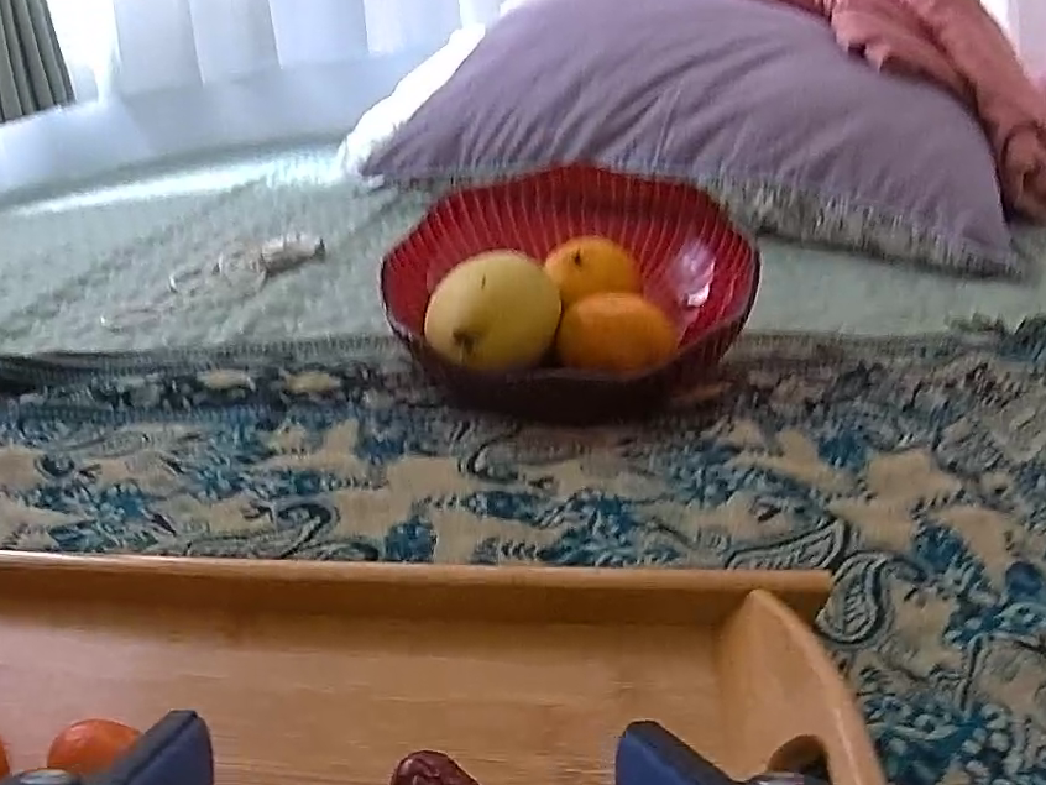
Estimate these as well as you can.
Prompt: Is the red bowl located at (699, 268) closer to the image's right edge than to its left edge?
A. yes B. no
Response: A. yes

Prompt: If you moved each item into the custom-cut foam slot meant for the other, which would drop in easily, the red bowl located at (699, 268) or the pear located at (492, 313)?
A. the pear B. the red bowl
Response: A. the pear

